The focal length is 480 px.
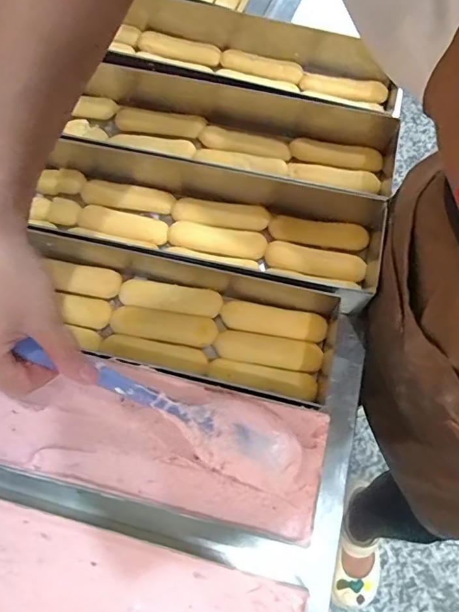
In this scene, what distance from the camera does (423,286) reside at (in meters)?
0.36

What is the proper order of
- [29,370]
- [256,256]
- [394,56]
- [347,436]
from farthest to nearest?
[256,256] → [347,436] → [29,370] → [394,56]

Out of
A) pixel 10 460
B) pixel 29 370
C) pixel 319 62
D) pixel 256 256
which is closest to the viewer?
pixel 29 370

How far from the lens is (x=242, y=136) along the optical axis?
21.24 inches

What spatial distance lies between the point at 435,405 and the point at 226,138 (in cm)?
35.2

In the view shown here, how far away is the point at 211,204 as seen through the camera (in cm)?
51.3

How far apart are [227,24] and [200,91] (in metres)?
0.12

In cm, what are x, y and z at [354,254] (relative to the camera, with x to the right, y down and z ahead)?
(13.0, -5.4, 49.5)

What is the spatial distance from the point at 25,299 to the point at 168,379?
138mm

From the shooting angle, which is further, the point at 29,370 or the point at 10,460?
the point at 10,460

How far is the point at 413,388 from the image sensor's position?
0.43 metres

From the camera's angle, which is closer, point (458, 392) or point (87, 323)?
point (458, 392)

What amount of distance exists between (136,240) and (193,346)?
0.424ft

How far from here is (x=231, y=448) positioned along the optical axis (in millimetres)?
354

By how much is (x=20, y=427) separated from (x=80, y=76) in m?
0.27

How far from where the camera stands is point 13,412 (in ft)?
1.29

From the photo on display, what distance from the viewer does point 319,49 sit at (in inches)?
22.36

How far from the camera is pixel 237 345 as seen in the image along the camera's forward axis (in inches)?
17.89

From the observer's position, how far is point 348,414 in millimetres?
449

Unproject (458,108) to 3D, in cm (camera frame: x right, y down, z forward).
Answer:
(10.7, -9.2, 22.0)

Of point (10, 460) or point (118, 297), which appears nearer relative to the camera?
point (10, 460)

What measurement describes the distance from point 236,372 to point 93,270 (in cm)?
17.6

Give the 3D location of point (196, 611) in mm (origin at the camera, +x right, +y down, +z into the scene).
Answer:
(-24, 222, 349)
